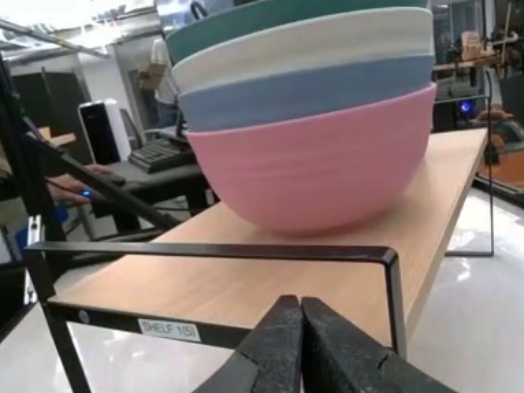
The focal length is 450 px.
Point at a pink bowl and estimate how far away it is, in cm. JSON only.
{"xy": [309, 174], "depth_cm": 23.2}
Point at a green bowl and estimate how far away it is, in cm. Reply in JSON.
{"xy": [245, 18], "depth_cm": 20.6}
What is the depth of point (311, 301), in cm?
10.3
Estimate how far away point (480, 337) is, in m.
0.40
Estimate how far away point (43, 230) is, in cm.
72.4
